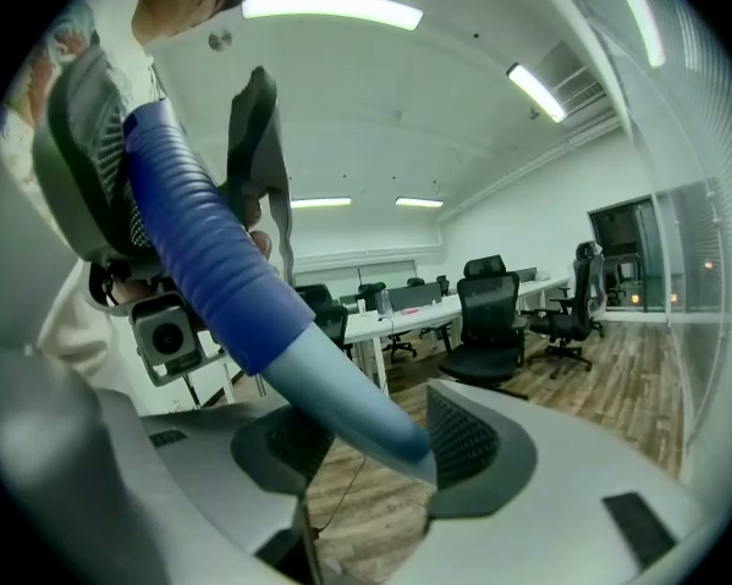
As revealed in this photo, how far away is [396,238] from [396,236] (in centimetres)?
7.9

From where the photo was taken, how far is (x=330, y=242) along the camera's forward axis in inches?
203.07

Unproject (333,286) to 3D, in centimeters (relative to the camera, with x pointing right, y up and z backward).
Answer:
(-101.2, 18.6, -562.8)

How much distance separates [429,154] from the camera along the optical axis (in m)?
3.368

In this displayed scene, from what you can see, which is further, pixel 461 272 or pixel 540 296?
pixel 461 272

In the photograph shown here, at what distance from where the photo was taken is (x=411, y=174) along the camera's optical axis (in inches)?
161.50

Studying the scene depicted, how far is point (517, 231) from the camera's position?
3433 mm

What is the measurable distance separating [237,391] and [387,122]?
5184 mm

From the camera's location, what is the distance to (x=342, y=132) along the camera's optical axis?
2.678 meters

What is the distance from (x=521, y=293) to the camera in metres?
2.017

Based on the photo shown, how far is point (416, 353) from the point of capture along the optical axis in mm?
2985

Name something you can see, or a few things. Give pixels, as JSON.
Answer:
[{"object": "pale pole", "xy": [348, 408]}]

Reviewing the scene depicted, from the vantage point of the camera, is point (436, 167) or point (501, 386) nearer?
point (501, 386)

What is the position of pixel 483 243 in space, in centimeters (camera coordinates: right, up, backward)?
(323.3, 135.8, -447.0)

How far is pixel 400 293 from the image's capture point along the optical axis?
215.8cm

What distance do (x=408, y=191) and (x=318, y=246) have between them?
3.053 metres

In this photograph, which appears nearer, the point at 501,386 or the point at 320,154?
the point at 501,386

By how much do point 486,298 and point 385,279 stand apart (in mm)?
4598
